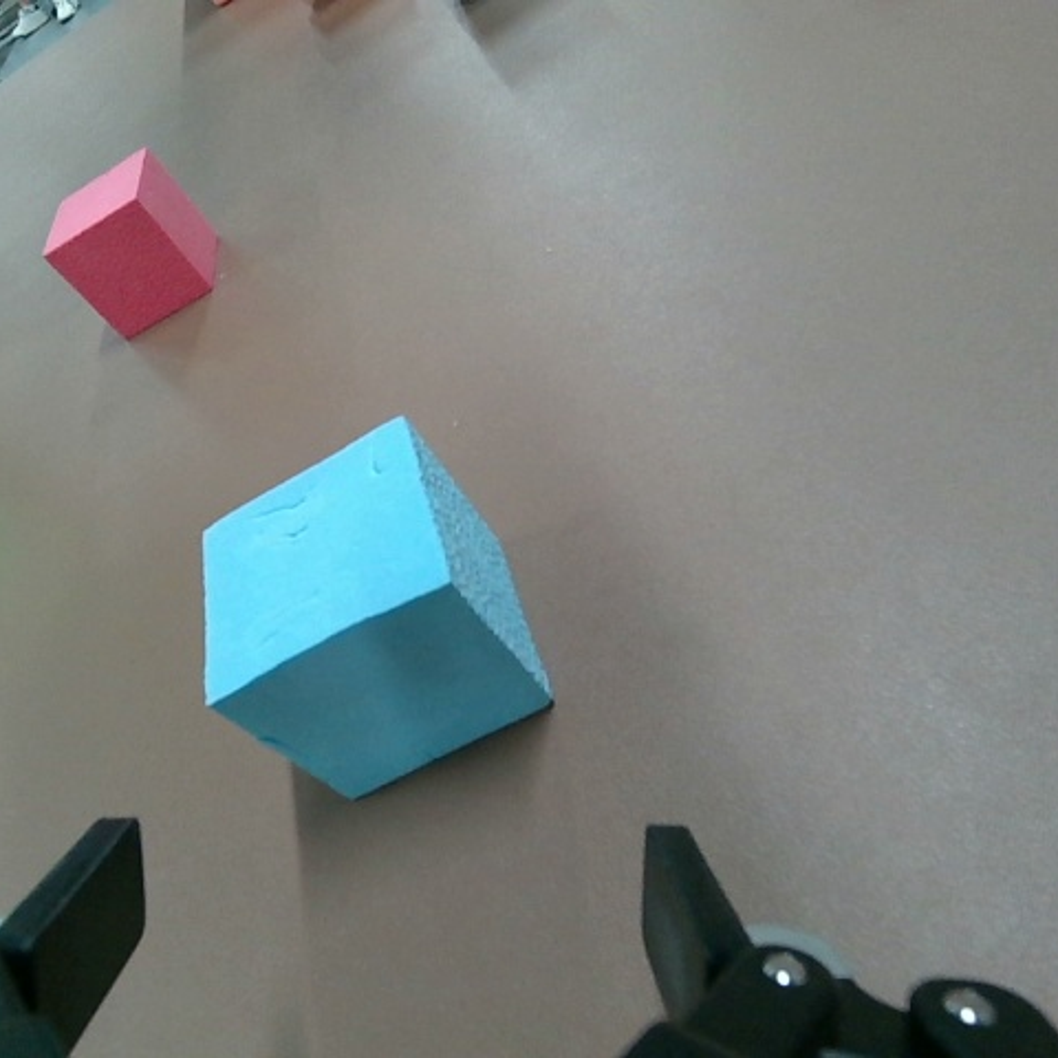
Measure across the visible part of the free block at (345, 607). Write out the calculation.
Actual size ~ 8.1 cm
Edge pixels: (286, 484), (422, 766)
Size in the image = sqrt((422 - 286)**2 + (766 - 484)**2) = 313 px
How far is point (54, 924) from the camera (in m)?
0.117
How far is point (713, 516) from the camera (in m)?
0.233
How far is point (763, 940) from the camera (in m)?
0.167
